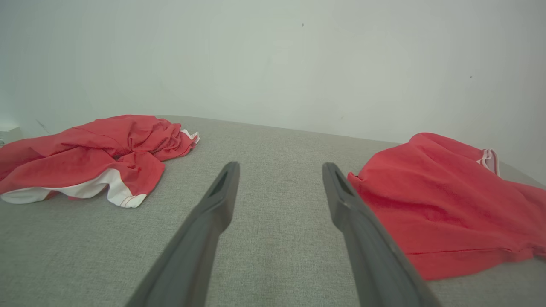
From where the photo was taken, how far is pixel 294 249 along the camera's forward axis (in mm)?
224

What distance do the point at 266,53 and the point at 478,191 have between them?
591 millimetres

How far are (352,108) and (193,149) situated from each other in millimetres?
553

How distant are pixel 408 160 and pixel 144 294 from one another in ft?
1.154

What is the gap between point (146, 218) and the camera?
0.232 meters

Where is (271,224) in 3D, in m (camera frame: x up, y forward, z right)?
(-0.073, 0.244, -0.002)

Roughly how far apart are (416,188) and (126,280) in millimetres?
347

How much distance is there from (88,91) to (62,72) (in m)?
0.090

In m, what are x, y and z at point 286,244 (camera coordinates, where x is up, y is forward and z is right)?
(-0.091, 0.226, 0.014)

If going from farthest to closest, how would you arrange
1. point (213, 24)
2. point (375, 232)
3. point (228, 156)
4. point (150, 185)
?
point (213, 24)
point (228, 156)
point (150, 185)
point (375, 232)

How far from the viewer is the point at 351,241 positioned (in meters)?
0.074

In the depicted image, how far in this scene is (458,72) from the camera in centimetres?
63.8

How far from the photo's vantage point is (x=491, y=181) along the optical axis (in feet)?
0.975

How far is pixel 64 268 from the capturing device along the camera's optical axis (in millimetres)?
178

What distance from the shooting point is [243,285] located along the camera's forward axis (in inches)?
7.47

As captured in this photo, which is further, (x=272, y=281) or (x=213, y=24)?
(x=213, y=24)

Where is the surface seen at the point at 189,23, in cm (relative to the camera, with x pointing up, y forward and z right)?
(40.1, 57.1, -24.0)

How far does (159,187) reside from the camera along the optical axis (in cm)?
27.1

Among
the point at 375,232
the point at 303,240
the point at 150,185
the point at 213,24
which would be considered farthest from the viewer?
the point at 213,24

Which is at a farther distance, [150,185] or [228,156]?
[228,156]

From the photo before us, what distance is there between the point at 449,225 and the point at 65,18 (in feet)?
3.317

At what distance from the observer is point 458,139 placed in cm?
74.6

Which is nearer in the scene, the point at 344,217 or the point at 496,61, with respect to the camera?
the point at 344,217
